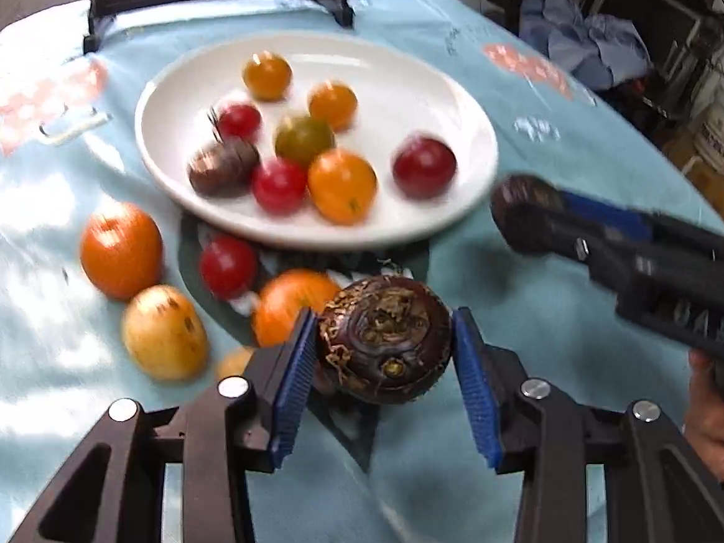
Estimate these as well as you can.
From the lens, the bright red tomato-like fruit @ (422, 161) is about 21.8 centimeters away.
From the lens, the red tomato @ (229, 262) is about 16.8 centimeters away.
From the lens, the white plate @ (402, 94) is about 33.4 centimeters away.
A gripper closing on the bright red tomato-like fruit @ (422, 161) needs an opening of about 3.6 centimeters.
